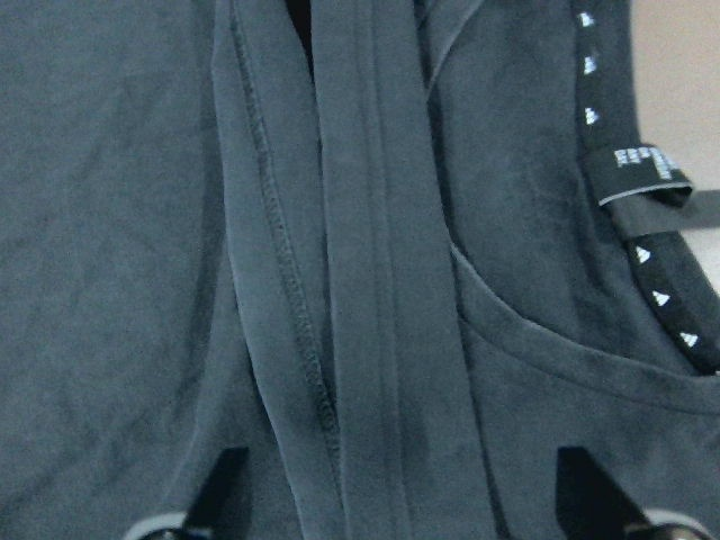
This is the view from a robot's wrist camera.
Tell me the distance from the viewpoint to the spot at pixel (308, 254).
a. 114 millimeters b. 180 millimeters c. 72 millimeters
b
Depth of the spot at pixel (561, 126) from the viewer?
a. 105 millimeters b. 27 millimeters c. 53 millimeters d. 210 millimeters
d
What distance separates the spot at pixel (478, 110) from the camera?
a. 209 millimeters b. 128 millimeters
a
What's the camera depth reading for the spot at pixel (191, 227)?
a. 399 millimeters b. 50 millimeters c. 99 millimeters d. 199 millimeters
d
